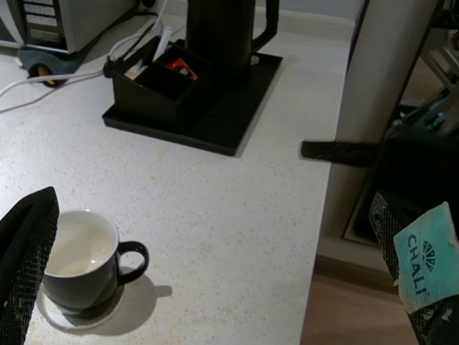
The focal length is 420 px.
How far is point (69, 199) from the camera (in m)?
0.602
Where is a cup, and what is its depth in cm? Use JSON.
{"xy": [84, 278], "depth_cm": 39.9}
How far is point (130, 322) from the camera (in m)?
0.467
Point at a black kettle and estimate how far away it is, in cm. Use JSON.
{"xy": [216, 37], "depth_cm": 73.3}
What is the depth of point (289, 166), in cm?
66.3
